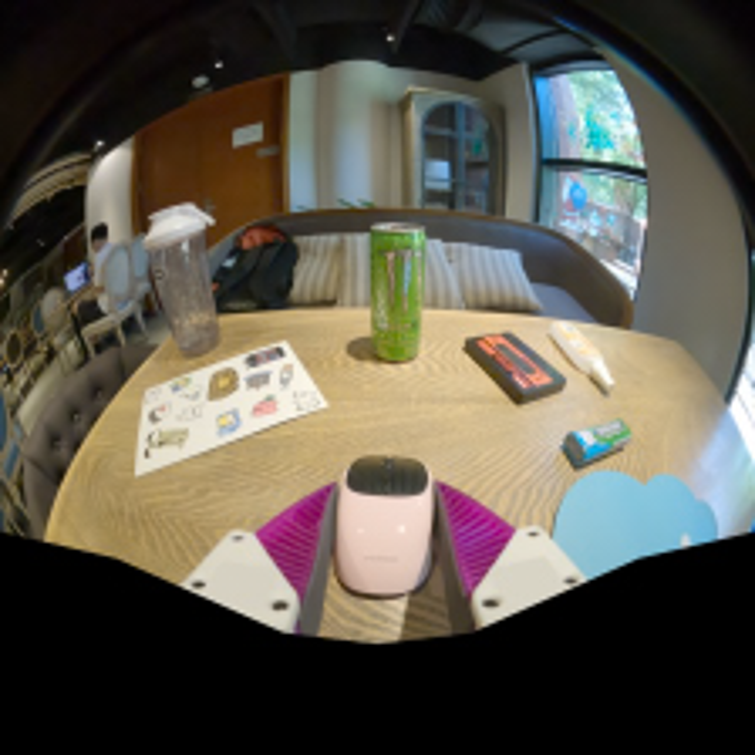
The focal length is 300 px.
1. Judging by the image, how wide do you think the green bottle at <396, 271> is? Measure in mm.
53mm
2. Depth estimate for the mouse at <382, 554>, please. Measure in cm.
12cm
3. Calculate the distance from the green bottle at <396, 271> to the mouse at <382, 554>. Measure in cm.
25cm
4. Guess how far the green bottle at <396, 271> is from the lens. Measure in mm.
281mm
